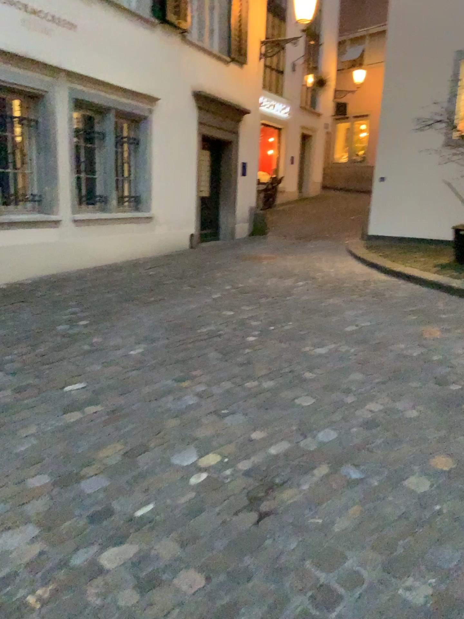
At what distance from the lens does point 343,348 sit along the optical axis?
3828 millimetres

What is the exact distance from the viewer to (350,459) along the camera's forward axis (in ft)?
7.62

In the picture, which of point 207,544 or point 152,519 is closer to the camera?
point 207,544

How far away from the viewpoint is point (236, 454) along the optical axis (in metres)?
2.35

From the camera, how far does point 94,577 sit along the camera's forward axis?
1614 mm

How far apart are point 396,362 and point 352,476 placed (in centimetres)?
155

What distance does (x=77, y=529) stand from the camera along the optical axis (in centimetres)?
183

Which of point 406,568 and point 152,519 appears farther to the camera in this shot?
point 152,519

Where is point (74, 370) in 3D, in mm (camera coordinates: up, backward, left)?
(-433, -3297, 1006)

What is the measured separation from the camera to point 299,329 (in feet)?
14.1

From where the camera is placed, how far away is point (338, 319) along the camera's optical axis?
4625mm

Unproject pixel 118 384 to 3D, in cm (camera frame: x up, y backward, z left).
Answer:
(-49, -308, 68)

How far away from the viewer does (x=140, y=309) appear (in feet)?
15.8

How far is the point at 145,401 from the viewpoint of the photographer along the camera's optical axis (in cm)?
286

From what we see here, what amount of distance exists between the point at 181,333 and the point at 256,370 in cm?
94

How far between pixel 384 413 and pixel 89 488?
1586mm

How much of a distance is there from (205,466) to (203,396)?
2.39ft

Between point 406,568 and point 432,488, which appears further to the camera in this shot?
point 432,488

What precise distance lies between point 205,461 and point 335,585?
0.83m

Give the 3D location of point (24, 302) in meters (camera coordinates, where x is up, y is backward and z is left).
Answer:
(0.00, -4.95, 2.00)

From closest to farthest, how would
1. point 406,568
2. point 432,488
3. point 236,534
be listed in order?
point 406,568, point 236,534, point 432,488

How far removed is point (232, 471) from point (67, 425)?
0.90 metres

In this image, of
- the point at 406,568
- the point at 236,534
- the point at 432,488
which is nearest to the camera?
the point at 406,568
